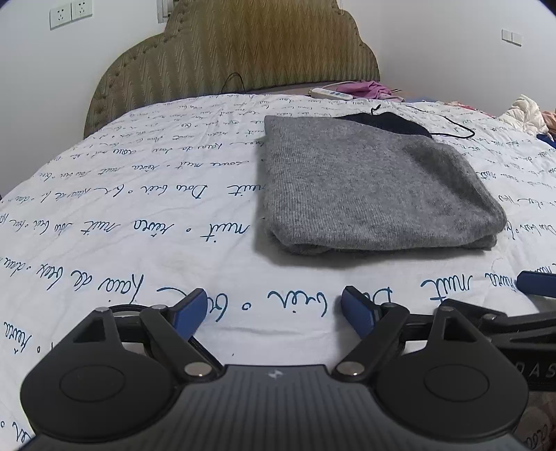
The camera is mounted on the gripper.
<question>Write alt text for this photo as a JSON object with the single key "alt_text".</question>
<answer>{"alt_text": "A folded grey cloth item on a bed with a white patterned sheet, with black gripper parts in the foreground."}</answer>
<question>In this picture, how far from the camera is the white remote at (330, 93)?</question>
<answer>roughly 0.918 metres</answer>
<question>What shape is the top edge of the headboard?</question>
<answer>The top edge is curved, rising to a raised part in the middle.</answer>
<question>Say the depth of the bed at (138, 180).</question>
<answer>roughly 0.277 metres</answer>
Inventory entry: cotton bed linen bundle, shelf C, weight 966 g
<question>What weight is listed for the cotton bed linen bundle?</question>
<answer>966 g</answer>
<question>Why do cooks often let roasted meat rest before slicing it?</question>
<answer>Resting helps the meat keep more of its juices when it is cut.</answer>
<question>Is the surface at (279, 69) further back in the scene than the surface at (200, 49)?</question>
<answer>yep</answer>
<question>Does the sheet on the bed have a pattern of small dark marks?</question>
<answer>Yes, the white sheet is covered with small dark marks.</answer>
